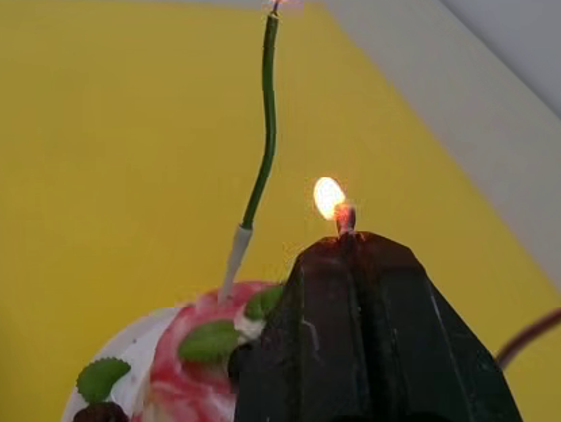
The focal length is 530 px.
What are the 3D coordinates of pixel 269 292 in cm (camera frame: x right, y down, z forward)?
(-0.3, 2.7, 17.6)

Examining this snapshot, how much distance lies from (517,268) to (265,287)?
0.805ft

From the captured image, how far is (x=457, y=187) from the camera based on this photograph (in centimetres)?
40.5

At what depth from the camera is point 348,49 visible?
491 millimetres

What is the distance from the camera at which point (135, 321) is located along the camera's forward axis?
0.221m

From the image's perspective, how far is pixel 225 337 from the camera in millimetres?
160

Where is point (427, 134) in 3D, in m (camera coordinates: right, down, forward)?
(0.126, -0.065, 0.441)

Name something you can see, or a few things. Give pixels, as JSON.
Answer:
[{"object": "match", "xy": [345, 218]}]

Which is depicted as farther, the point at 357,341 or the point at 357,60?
the point at 357,60

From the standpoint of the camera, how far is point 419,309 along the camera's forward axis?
7.1 centimetres

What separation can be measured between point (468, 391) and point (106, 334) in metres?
0.194

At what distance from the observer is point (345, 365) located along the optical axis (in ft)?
0.207

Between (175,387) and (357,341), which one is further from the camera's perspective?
(175,387)

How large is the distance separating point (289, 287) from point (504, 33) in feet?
2.295

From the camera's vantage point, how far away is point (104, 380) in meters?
0.202

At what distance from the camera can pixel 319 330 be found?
0.067 metres

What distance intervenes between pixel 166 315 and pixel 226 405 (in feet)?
0.273

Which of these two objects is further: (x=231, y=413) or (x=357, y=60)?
(x=357, y=60)
